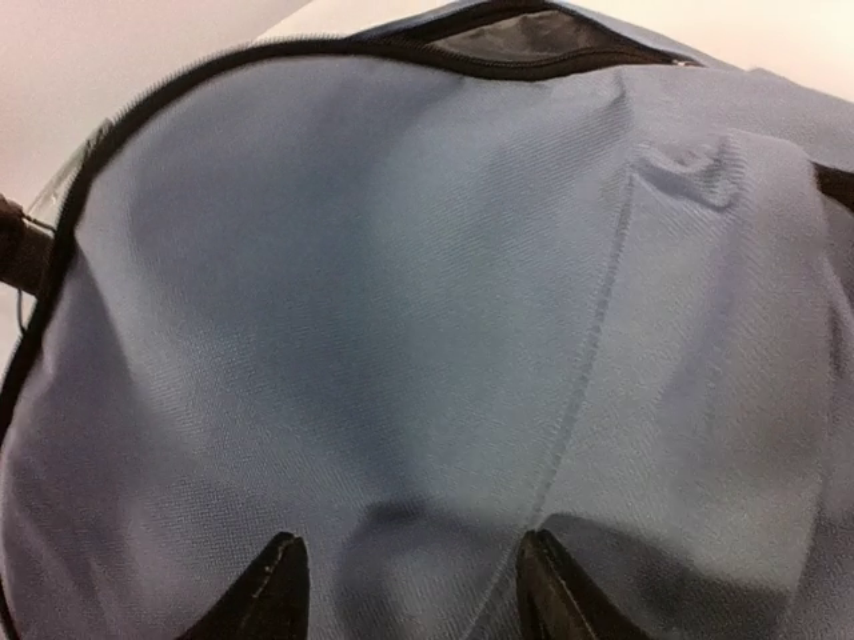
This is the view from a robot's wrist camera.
To line the gripper up with the bag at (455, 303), it needs to move 0.9 centimetres right.
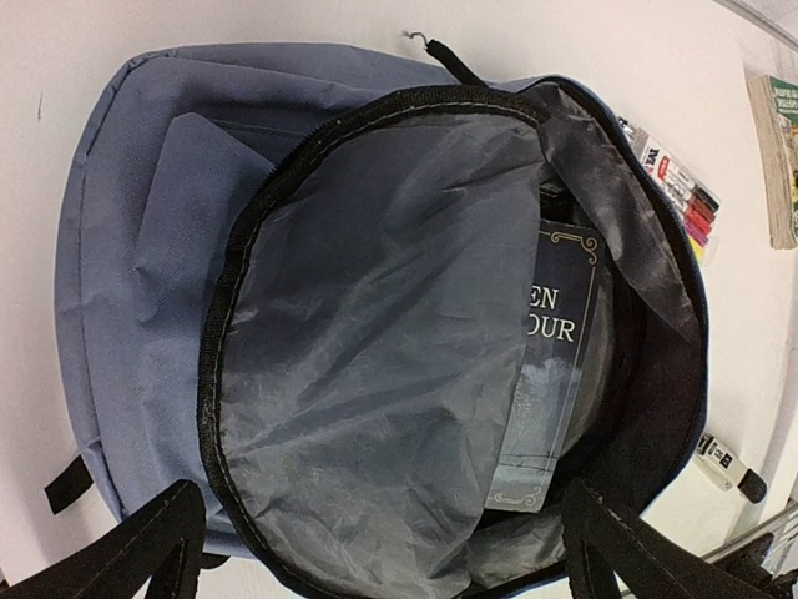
To line the gripper up with the book at (569, 248), it needs to move 12.0 centimetres right.
